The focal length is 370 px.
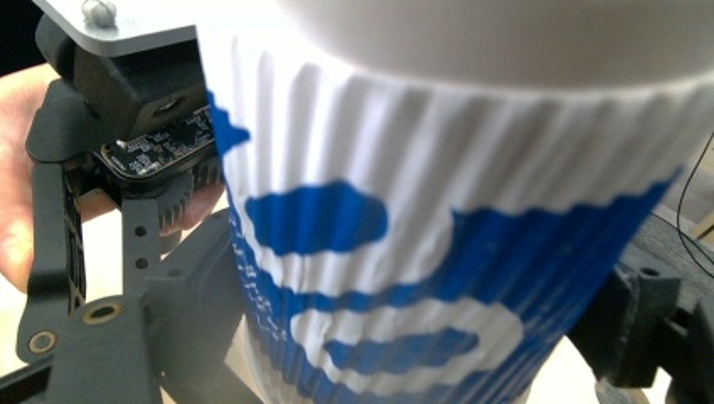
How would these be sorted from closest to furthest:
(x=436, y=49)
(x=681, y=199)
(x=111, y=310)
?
(x=436, y=49), (x=111, y=310), (x=681, y=199)

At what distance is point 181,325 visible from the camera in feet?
0.203

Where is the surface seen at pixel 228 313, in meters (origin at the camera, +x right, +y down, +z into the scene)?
(-0.025, 0.022, 0.072)

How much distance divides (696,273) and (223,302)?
1674 mm

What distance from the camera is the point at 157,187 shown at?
11.4 centimetres

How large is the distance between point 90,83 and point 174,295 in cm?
6.3

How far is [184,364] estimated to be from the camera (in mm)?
61

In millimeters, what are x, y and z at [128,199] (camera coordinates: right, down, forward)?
(-69, -1, 110)

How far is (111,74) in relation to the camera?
83 millimetres

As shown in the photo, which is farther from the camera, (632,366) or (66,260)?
(66,260)

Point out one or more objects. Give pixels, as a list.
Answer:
- cup [421, 253]

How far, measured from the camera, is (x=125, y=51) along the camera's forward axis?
0.073 metres

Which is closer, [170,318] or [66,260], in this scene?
[170,318]

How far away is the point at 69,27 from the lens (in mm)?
69

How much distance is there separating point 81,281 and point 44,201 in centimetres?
2.4

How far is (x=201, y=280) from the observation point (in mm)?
65

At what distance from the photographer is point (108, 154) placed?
0.345ft

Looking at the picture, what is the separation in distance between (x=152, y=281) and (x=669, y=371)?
92 millimetres
